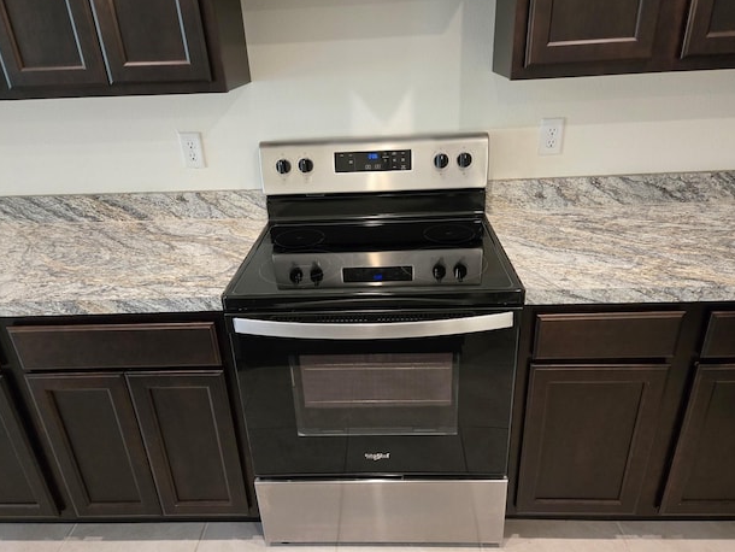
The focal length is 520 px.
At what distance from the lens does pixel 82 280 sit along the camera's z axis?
4.52 feet

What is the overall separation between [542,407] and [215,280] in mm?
928

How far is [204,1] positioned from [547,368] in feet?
4.09

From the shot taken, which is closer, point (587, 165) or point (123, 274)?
point (123, 274)

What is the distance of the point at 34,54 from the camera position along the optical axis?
52.3 inches

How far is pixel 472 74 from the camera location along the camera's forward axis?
5.22ft

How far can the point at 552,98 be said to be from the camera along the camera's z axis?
1.61 meters

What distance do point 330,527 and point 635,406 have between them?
0.95 meters

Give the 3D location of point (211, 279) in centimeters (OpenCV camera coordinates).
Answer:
(-40, 1, 135)

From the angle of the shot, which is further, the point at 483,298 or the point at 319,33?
the point at 319,33

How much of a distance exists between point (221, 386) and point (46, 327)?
459 millimetres

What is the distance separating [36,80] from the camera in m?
1.35

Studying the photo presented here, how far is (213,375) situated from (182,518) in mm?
630

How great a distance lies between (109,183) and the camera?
178 cm

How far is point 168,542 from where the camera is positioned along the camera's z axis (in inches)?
66.5

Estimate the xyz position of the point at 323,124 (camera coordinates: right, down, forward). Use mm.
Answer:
(-142, -489, 1675)

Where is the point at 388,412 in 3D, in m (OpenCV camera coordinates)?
(0.06, 0.37, 1.41)

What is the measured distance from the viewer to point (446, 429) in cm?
142

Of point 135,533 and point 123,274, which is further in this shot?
point 135,533

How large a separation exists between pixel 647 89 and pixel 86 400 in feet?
6.16

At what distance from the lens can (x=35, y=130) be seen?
5.65 ft
